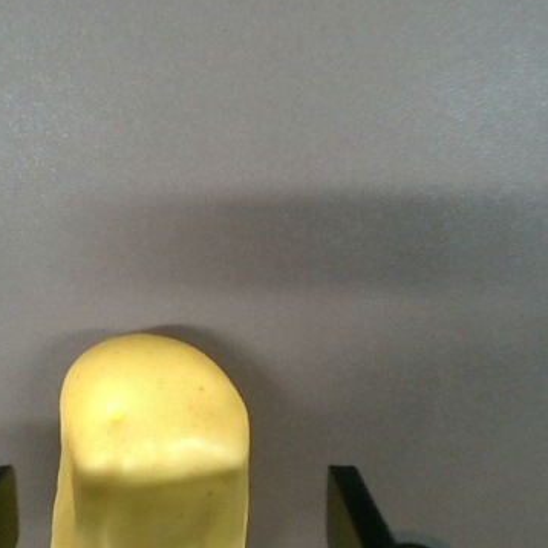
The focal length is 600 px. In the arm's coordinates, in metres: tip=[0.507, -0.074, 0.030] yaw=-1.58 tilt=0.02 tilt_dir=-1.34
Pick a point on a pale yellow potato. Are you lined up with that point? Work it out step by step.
Pale yellow potato: pixel (152, 498)
Spot straight below the gripper: (172, 510)
Gap right in the image ~ -0.004 m
Gap up in the image ~ 0.009 m
Image right, in the arm's axes = (cos(yaw), sin(yaw)) = (cos(-1.58), sin(-1.58)) = (-0.009, -1.000)
Image up, in the arm's axes = (-sin(yaw), cos(yaw)) = (1.000, -0.009)
Move = gap right * image right + gap up * image up = -0.004 * (-0.009, -1.000) + 0.009 * (1.000, -0.009) = (0.009, 0.004) m
Goal = tip + move = (0.507, -0.074) + (0.009, 0.004) = (0.516, -0.070) m
Distance to move = sqrt(0.009**2 + 0.004**2) = 0.010 m
Lined up (within 0.02 m)? 0.010 < 0.02, so yes
